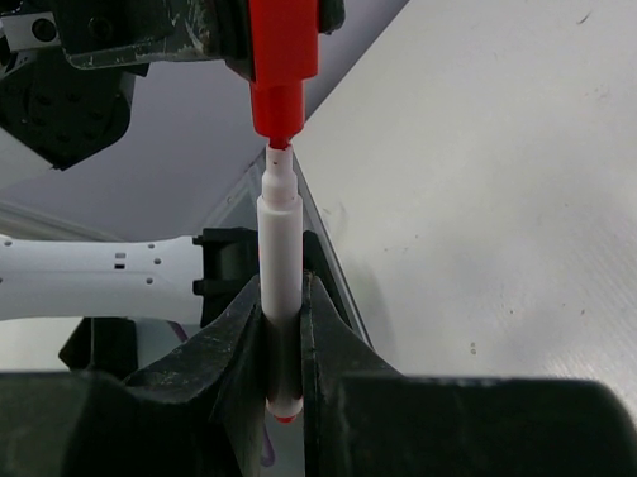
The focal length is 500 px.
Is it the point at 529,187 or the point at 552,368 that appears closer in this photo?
the point at 552,368

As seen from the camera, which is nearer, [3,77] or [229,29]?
[229,29]

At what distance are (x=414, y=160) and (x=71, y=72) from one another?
0.349m

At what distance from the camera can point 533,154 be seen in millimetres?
401

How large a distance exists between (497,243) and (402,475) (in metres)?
0.395

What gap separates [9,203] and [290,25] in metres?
0.721

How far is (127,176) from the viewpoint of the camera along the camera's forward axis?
26.92 inches

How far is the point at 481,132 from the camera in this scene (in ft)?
1.464

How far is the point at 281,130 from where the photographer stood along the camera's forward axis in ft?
0.271

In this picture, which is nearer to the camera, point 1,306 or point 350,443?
point 350,443

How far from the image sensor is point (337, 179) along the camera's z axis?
0.578 metres

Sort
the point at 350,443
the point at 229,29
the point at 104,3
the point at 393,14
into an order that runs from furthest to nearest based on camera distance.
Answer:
the point at 393,14 → the point at 104,3 → the point at 229,29 → the point at 350,443

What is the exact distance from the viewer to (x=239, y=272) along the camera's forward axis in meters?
0.415

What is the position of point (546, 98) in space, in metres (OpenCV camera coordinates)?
(0.187, -0.116, 0.408)

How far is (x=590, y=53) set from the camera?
0.392 meters

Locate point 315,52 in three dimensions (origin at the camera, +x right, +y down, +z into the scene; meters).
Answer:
(0.000, -0.028, 0.074)

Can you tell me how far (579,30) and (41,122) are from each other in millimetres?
405

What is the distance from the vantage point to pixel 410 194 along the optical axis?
0.486m

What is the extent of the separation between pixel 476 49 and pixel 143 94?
0.392 meters

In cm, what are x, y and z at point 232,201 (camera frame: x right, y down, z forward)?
(-12.8, -5.5, 73.5)

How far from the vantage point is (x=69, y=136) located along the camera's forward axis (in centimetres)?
24.5

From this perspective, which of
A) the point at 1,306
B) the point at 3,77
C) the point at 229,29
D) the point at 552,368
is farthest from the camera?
the point at 1,306

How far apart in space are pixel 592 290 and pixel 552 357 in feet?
0.172
